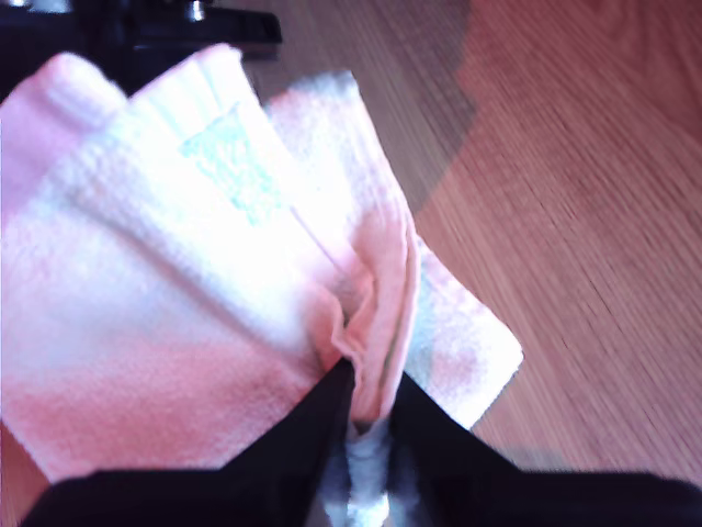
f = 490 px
**Question:** What depth does the camera see the towel at column 199, row 251 at? A rough figure will do. Don't use digits.
**Answer:** fourteen centimetres

**Question:** What distance separates the surface at column 532, row 339 from the camera? A rough figure will do. Don't use digits.
**Answer:** seventeen centimetres

**Question:** what is distance of the surface at column 301, row 167 to the camera
A rough figure will do. Don't use digits.
**Answer:** sixteen centimetres

**Question:** As seen in the photo, which lies farther from the camera: the surface at column 567, row 288 or the surface at column 331, row 310?
**Answer:** the surface at column 567, row 288

**Question:** Estimate depth: the surface at column 63, row 316. A rough figure will do. Don't use digits.
**Answer:** thirteen centimetres

**Question:** Depth reading at the surface at column 530, row 338? A rough figure will do. Don't use digits.
**Answer:** seventeen centimetres

**Question:** If I drew a straight line from the surface at column 331, row 310 to the surface at column 301, row 167, how long would it be? A rough figure will do. Don't use digits.
**Answer:** five centimetres

